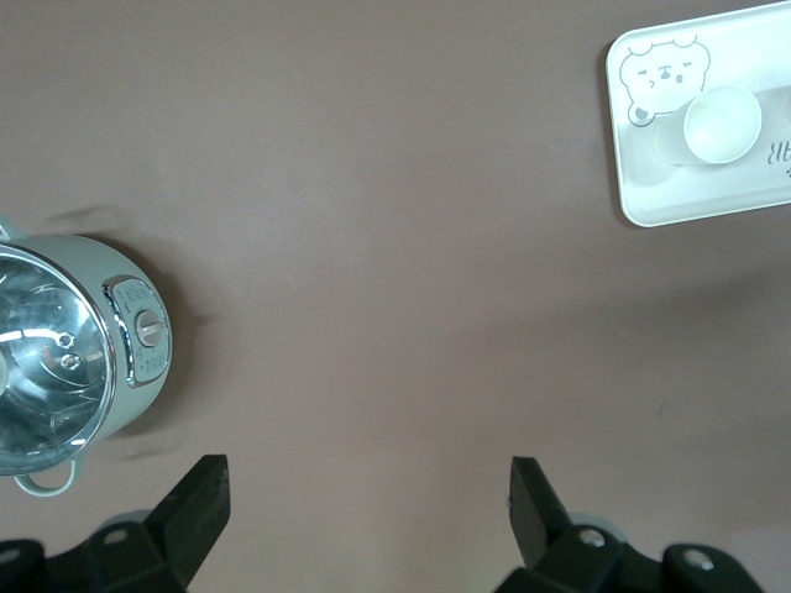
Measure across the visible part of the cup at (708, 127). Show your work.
Real size ≈ 7.4 cm
Endpoints: (708, 90), (708, 163)
Size in the image = 163 − 90 = 73 px
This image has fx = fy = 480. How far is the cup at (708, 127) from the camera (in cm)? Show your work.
Distance from the camera = focal length × real size ÷ size in the image = 480 × 7.4 ÷ 73 = 48.7 cm
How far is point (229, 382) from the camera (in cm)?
61.0
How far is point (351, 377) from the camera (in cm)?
60.6
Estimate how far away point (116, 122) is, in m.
0.566
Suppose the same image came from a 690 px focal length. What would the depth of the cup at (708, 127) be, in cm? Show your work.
Distance from the camera = focal length × real size ÷ size in the image = 690 × 7.4 ÷ 73 = 69.9 cm
